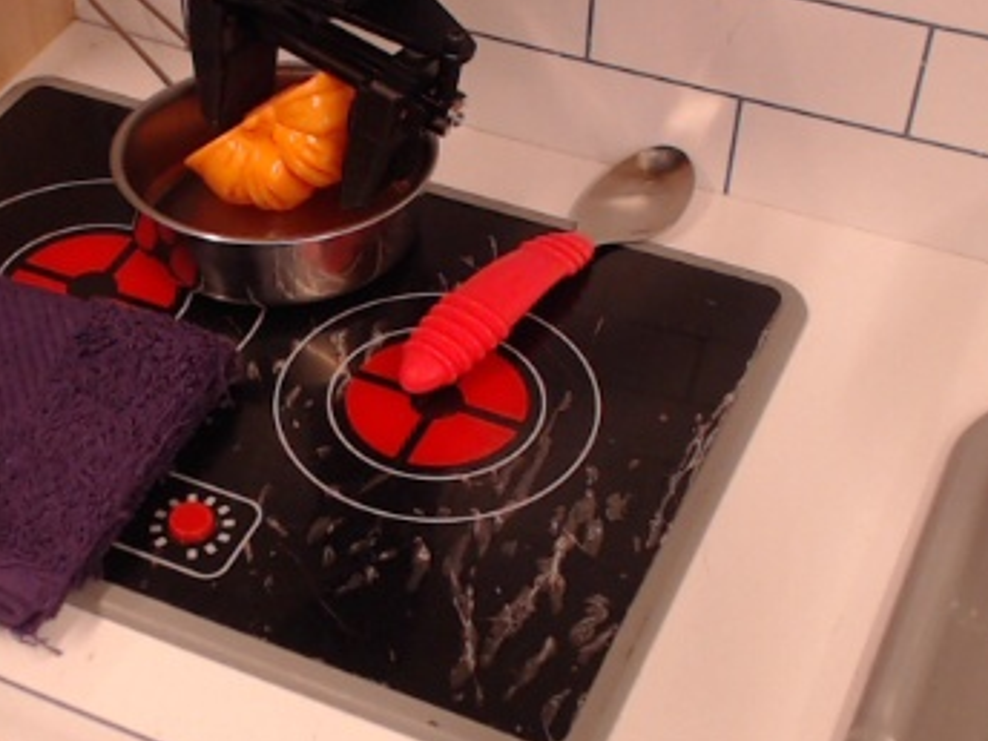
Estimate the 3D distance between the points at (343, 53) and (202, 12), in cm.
4.7
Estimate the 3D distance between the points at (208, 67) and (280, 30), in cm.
2.9
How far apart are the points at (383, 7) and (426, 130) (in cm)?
3.8
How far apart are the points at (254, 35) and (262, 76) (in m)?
0.02
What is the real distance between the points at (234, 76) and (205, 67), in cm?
1.0
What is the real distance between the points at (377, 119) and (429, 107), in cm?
1.5
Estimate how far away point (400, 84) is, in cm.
49.2
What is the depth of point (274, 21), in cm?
51.9
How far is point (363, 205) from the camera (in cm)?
52.8
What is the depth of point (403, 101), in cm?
49.1
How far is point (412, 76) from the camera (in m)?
0.49
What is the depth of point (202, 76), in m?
0.54
